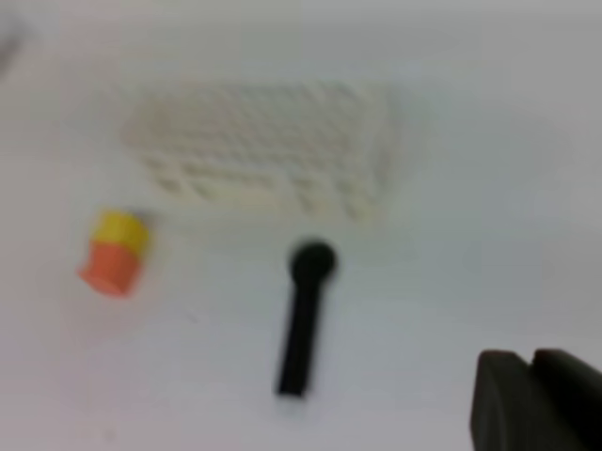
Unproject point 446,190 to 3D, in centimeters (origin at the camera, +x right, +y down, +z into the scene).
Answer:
(13.2, -4.4, 48.8)

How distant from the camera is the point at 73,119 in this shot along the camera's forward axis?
2.119ft

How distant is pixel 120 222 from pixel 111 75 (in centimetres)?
26.5

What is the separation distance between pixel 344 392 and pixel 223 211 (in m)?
0.204

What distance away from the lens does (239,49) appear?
2.156 feet

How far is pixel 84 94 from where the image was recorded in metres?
0.669

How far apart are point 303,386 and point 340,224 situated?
0.145m

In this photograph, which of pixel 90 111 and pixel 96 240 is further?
pixel 90 111

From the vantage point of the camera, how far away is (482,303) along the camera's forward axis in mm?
421

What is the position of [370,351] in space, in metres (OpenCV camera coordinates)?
(0.058, 0.080, 0.418)

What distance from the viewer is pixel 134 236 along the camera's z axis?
0.499 meters

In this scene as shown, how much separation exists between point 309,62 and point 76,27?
13.37 inches

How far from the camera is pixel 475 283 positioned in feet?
1.414

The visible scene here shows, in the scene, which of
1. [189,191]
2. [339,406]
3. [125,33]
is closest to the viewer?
[339,406]

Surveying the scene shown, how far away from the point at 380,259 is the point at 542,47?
0.905 feet

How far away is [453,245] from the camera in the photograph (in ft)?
1.488

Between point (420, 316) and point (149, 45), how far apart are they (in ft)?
1.570

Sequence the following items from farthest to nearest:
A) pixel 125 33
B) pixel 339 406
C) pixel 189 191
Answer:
pixel 125 33 → pixel 189 191 → pixel 339 406

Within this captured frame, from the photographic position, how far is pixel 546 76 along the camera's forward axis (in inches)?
20.85

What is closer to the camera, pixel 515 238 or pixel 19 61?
pixel 515 238

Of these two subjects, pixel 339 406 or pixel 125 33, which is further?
pixel 125 33

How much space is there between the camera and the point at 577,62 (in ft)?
1.733

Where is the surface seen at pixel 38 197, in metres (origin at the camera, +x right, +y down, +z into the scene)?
(-0.257, -0.045, 0.587)
